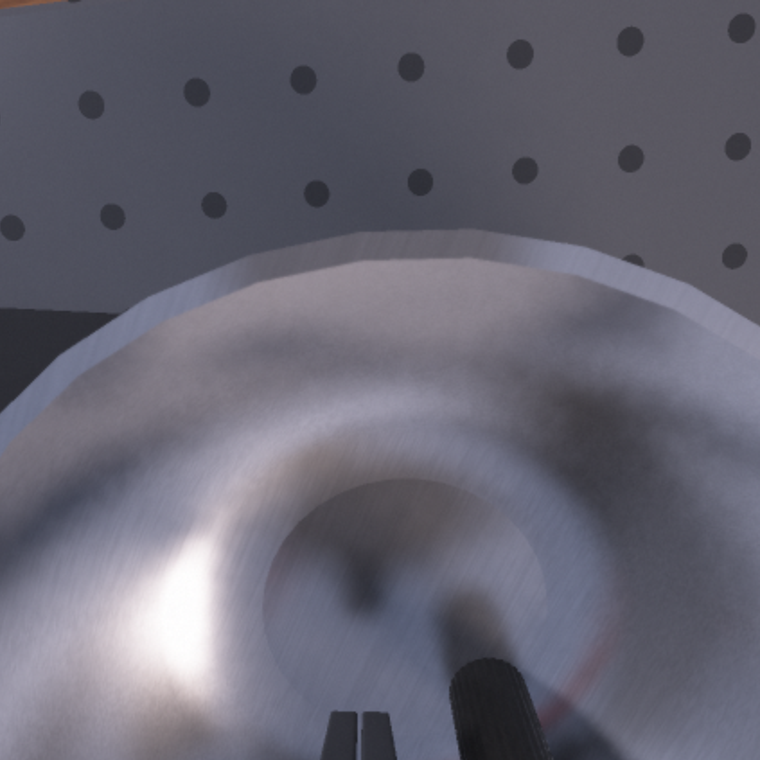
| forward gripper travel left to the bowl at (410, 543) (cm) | 2.8 |
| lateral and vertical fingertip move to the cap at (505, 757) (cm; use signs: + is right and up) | [2.3, -0.1] |
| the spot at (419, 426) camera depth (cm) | 11.6 |
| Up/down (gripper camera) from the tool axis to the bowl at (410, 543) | up |
